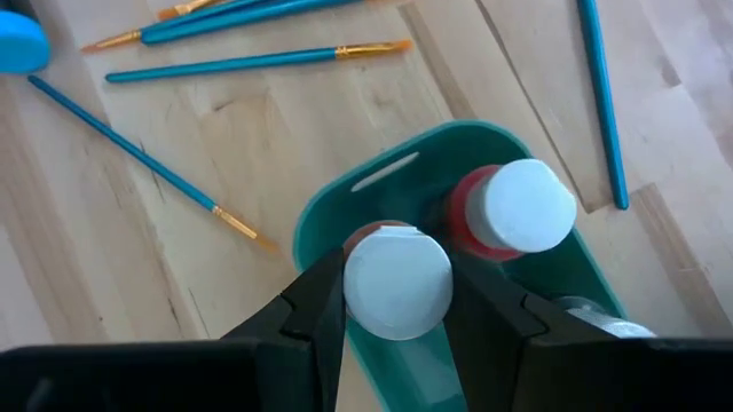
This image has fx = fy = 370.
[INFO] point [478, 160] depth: 0.169 metres
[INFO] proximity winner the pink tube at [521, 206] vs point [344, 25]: the pink tube at [521, 206]
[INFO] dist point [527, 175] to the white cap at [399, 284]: 0.049 metres
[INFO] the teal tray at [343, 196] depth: 0.160 metres
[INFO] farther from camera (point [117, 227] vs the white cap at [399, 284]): point [117, 227]
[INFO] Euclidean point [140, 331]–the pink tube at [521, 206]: 0.200 metres
